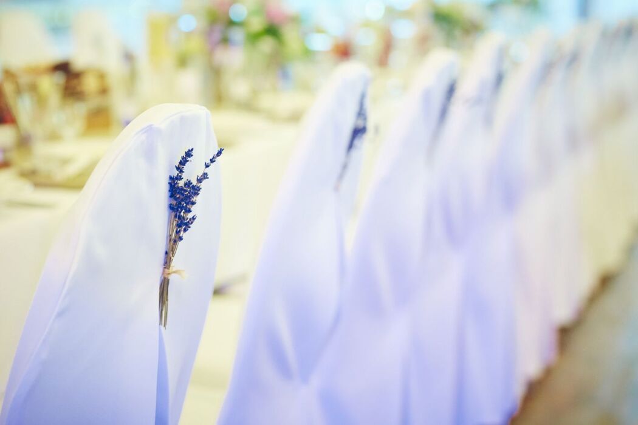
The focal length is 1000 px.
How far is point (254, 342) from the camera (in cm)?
166.9
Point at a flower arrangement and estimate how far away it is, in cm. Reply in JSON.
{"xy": [180, 220], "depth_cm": 151.5}
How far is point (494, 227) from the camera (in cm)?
258.2
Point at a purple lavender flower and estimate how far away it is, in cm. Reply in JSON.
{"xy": [355, 136], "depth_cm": 186.1}
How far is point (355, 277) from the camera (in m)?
1.939
